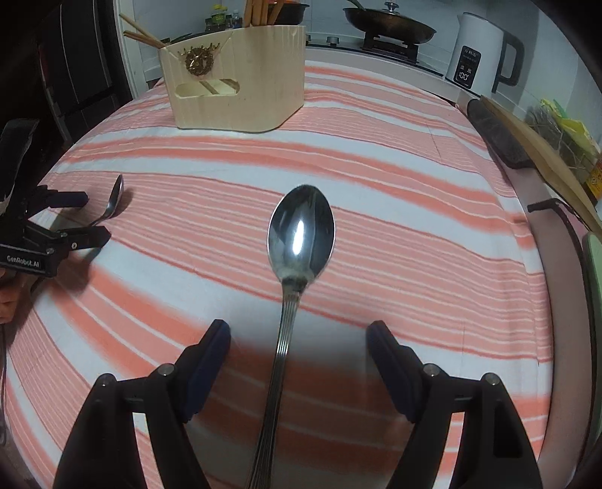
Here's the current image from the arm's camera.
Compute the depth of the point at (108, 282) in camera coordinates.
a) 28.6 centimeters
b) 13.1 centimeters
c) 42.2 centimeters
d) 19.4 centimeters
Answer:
b
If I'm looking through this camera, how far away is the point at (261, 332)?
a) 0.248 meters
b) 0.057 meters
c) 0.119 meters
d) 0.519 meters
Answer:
c
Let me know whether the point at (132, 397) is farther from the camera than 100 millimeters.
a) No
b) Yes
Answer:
a
